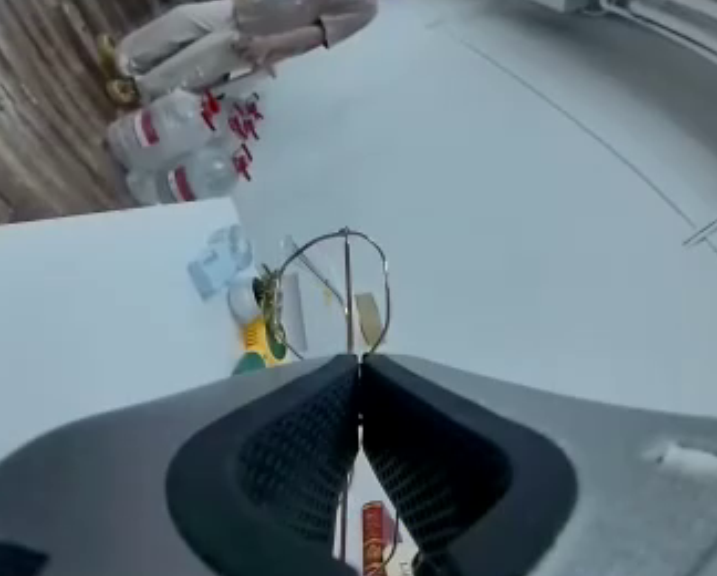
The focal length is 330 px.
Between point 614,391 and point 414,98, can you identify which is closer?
point 614,391

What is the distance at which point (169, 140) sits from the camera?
128.2cm

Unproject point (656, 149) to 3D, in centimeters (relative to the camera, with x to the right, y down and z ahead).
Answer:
(146.0, -56.2, 121.1)

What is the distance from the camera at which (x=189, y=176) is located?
142.0cm

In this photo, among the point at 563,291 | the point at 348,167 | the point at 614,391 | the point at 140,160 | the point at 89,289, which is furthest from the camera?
the point at 348,167

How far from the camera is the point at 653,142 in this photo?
4.036 feet

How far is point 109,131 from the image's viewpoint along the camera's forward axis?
1221 millimetres

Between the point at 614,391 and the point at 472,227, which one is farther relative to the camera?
the point at 472,227

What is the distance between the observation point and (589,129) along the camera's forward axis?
4.534 feet

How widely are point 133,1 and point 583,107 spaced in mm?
2885

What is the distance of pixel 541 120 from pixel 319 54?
225.3 cm

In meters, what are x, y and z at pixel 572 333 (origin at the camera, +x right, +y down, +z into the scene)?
(0.687, 0.181, 1.025)

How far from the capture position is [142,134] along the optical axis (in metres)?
1.227

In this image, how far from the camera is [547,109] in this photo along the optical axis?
1530 millimetres

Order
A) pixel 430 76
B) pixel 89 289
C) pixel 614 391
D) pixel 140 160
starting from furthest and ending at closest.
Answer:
pixel 430 76
pixel 140 160
pixel 614 391
pixel 89 289

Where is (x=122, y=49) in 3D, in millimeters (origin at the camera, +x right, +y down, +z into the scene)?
(-1202, -1084, 1170)

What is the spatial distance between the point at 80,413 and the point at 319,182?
5.214 feet

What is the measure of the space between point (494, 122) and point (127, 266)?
1817 millimetres

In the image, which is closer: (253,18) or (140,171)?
(253,18)

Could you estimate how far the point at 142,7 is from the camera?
147.8 centimetres

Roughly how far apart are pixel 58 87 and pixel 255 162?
3.818 ft

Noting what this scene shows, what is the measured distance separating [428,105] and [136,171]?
168.1 cm

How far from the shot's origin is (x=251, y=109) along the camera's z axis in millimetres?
1866
